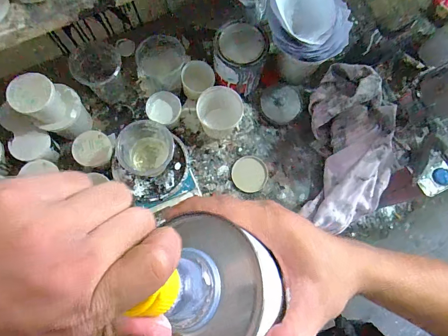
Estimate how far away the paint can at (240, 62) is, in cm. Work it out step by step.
Edge pixels: (242, 20), (242, 95)
Real size ~ 15.5 cm
Apparent size = 95 - 20 = 75 px
Focal length ~ 300 px
Depth = focal length * real size / apparent size = 300 * 15.5 / 75 = 62.0 cm
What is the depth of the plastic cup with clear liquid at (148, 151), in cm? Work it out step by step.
Edge pixels: (115, 148), (174, 148)
Real size ~ 11.2 cm
Apparent size = 174 - 115 = 59 px
Depth = focal length * real size / apparent size = 300 * 11.2 / 59 = 56.9 cm
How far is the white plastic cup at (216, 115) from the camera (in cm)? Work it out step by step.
Edge pixels: (219, 85), (219, 139)
Real size ~ 11.5 cm
Apparent size = 139 - 85 = 54 px
Depth = focal length * real size / apparent size = 300 * 11.5 / 54 = 63.9 cm
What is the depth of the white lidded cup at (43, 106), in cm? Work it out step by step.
Edge pixels: (8, 84), (92, 127)
Real size ~ 16.9 cm
Apparent size = sqrt((92 - 8)**2 + (127 - 84)**2) = 94 px
Depth = focal length * real size / apparent size = 300 * 16.9 / 94 = 53.9 cm
